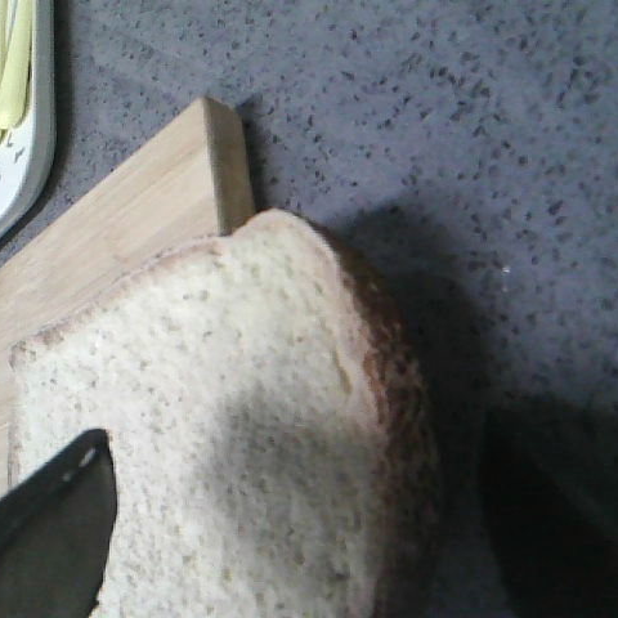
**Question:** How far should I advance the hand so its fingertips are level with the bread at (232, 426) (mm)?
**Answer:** 18 mm

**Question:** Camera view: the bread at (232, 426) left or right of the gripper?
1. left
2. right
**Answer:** 1.

